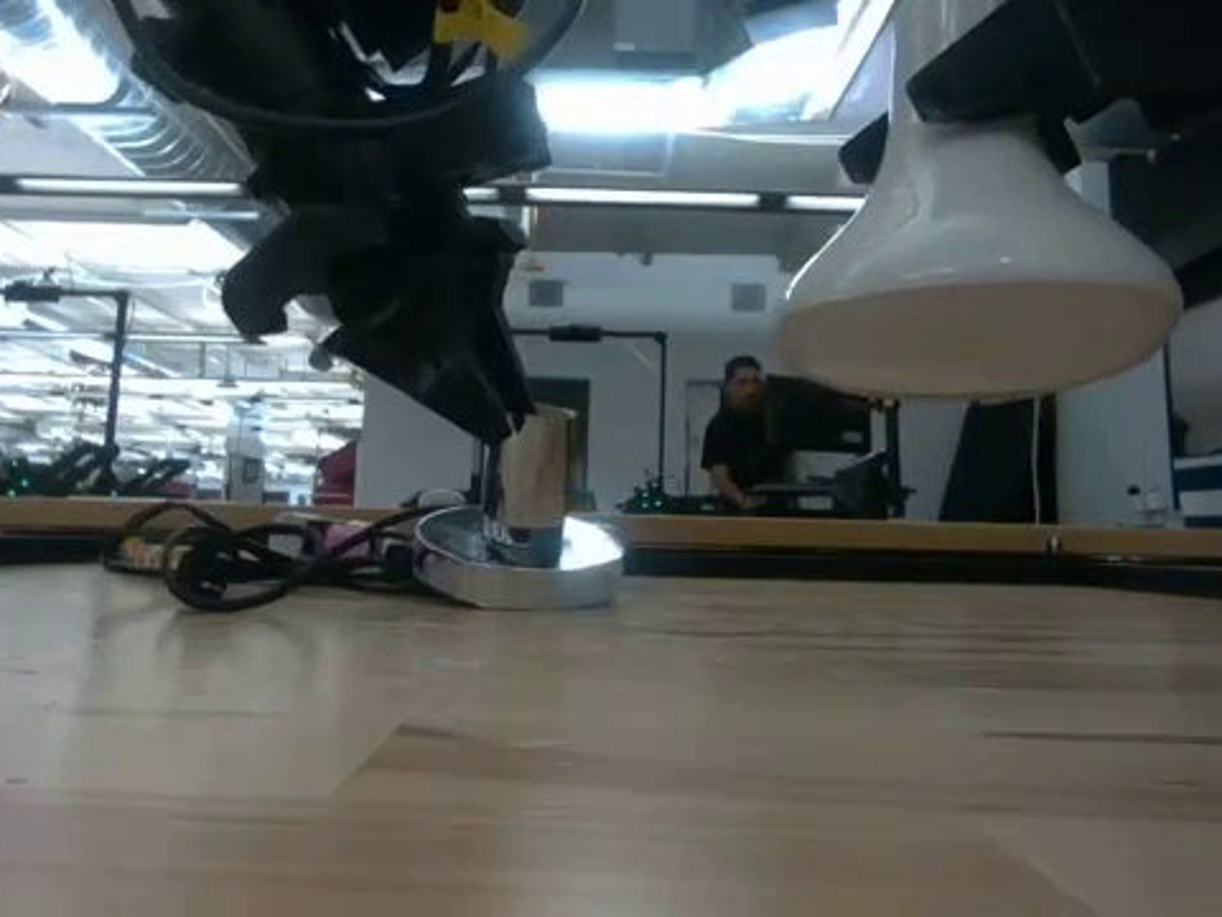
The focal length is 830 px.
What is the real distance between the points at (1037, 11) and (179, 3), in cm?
32.0
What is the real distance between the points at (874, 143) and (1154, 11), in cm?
6.7
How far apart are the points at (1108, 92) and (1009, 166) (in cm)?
5.0
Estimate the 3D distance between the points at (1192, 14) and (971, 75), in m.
0.05
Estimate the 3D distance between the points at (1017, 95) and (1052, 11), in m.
0.02
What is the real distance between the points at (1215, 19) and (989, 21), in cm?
4.7
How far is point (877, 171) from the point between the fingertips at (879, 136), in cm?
1.9
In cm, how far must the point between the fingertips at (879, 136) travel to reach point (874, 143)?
2.0
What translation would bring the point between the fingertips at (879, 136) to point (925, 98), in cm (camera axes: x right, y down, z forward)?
0.3, -0.1, -2.2
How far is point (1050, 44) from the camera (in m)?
0.19
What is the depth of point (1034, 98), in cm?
19.2
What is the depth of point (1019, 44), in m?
0.19
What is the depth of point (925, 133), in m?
0.24
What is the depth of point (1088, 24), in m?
0.19
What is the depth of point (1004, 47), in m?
0.19
